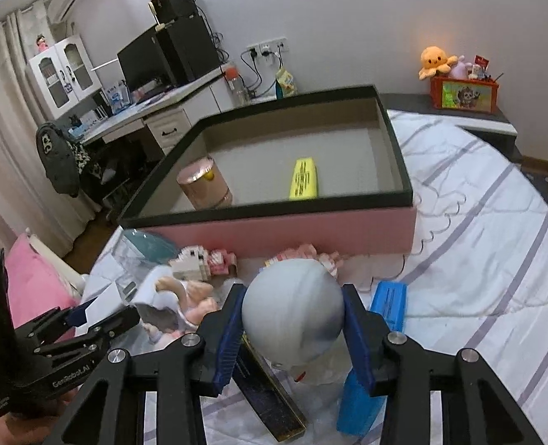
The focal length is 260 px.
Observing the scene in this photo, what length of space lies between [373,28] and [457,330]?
1348 mm

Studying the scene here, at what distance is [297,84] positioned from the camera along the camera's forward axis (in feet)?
4.32

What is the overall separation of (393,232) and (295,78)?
1.40 metres

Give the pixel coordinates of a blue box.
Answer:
(389,302)

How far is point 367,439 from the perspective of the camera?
0.10 m

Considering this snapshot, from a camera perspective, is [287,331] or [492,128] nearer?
[287,331]

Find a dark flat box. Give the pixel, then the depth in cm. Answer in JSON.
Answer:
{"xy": [272, 391], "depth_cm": 12.1}

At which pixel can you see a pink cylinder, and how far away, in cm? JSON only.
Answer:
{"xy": [207, 187], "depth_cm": 25.8}

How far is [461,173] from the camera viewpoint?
0.21 meters

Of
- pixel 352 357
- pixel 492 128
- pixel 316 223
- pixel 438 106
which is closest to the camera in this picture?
pixel 352 357

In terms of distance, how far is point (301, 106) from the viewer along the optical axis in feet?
1.12

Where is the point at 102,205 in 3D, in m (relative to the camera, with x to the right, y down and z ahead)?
(-1.742, -0.178, 2.176)

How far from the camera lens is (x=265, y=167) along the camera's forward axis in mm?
318

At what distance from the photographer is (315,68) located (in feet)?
3.95

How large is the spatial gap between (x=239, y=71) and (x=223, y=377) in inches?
63.82

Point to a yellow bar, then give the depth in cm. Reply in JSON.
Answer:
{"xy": [305, 177], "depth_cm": 25.3}

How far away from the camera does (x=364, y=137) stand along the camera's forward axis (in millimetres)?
304

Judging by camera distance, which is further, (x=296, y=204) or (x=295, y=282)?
(x=296, y=204)

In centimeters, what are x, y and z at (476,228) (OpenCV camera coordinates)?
(16.7, 0.4, 16.5)

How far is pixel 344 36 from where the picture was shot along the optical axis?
3.323ft

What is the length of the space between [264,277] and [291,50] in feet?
4.72
